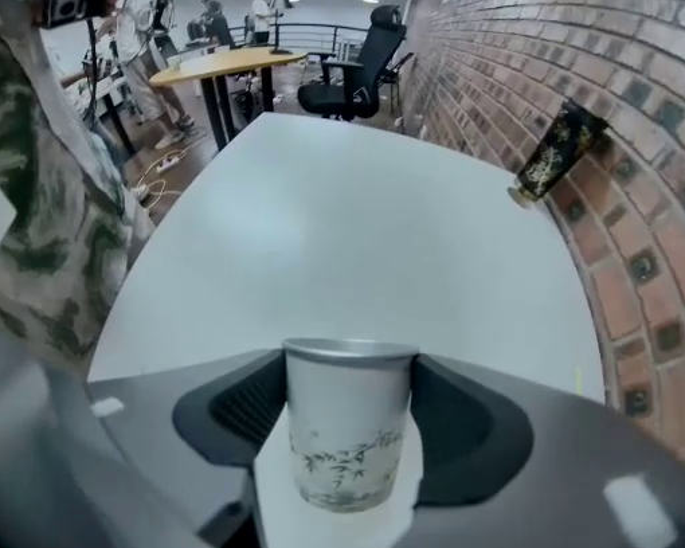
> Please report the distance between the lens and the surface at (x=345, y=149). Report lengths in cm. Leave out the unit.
28.0
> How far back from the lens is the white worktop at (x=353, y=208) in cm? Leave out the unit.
22.7
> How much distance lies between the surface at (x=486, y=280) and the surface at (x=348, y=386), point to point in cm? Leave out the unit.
20.7
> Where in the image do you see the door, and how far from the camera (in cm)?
not found
